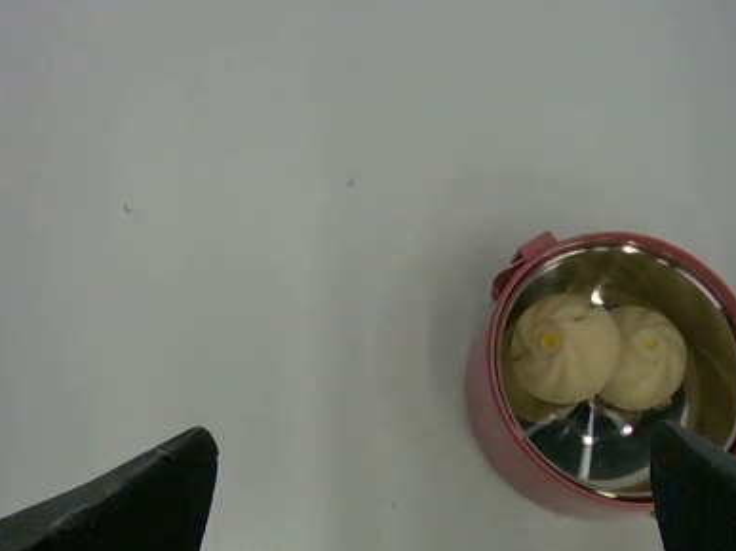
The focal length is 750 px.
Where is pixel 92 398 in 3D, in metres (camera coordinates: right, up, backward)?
(-0.147, -0.066, -0.407)

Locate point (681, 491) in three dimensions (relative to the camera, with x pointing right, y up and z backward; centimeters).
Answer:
(5.4, -3.7, -12.2)

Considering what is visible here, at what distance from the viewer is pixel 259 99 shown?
19.02 inches

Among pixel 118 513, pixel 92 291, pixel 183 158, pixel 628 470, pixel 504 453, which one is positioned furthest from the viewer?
pixel 183 158

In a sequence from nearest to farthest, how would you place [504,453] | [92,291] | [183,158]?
[504,453] < [92,291] < [183,158]

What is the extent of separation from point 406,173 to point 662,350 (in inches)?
7.38

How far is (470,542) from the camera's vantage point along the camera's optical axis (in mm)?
383

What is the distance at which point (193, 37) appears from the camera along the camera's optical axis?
0.499m

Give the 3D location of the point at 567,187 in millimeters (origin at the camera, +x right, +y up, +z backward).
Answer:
(126, 56, -469)

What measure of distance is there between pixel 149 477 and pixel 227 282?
32.3 cm

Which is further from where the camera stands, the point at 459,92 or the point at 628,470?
the point at 459,92

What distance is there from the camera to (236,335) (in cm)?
42.3

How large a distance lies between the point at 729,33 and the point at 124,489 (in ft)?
1.791

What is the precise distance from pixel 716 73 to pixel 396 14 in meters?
0.223

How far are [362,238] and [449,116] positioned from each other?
4.06 inches

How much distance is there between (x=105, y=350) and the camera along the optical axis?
417mm

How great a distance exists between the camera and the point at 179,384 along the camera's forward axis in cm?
41.1

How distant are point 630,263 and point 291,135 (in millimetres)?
219

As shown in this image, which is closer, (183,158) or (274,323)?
(274,323)

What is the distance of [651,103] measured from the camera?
0.497m

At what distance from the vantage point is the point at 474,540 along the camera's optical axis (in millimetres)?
384

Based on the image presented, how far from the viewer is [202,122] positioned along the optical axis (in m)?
0.475
